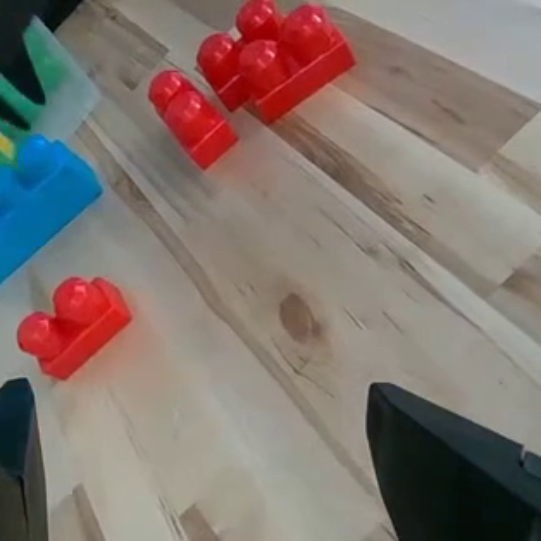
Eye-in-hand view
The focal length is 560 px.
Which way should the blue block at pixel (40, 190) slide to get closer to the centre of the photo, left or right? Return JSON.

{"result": "right"}

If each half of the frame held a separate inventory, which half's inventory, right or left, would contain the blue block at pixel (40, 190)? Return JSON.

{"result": "left"}

